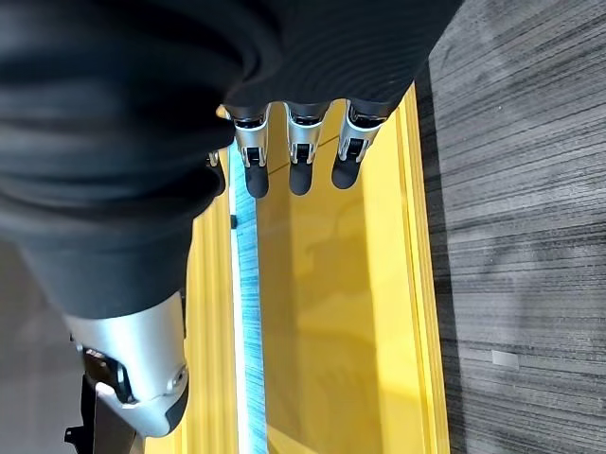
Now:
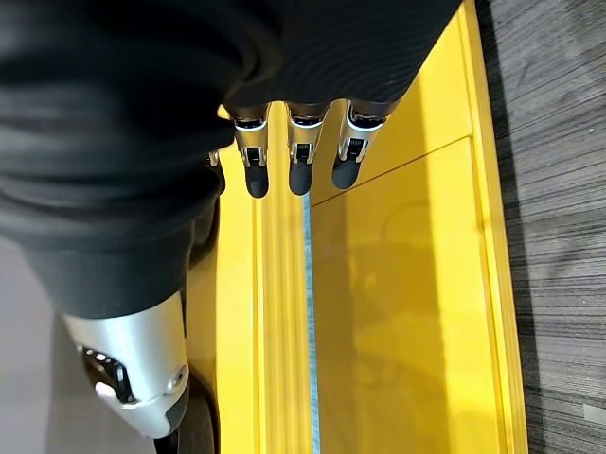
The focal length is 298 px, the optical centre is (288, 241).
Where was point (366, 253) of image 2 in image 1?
[307, 224]
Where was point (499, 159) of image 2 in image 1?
[424, 137]
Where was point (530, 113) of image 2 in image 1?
[451, 93]
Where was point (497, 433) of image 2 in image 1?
[417, 376]
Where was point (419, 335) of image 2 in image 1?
[353, 296]
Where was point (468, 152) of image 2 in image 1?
[394, 124]
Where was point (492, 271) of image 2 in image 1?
[413, 232]
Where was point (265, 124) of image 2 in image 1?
on the gripper
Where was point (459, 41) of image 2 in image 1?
hidden
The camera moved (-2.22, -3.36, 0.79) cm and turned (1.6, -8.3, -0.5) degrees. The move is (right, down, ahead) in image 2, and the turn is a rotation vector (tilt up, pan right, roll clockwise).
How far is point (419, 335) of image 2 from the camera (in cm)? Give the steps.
Same point in image 1: (353, 296)
Lens distortion: small
Without the rotation = (353, 296) rotated by (-1.6, 8.3, 0.5) degrees = (400, 308)
Parallax in y = 308 - 335 = -27 px
Pixels from centre = 308 - 241 = 67 px
Depth = (focal length × move down - pixels from centre × move ahead) / parallax = (298 × (-3.36) - 67 × 0.79) / (-27) = (-1001.28 - 52.93) / (-27) = -1054.21 / (-27) = 39.0 cm
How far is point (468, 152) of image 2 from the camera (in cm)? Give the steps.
Same point in image 1: (394, 124)
Lens distortion: small
Without the rotation = (394, 124) rotated by (-1.6, 8.3, 0.5) degrees = (445, 127)
Parallax in y = 127 - 152 = -25 px
Pixels from centre = 127 - 241 = -114 px
Depth = (focal length × move down - pixels from centre × move ahead) / parallax = (298 × (-3.36) - (-114) × 0.79) / (-25) = (-1001.28 - (-90.06)) / (-25) = -911.22 / (-25) = 36.4 cm
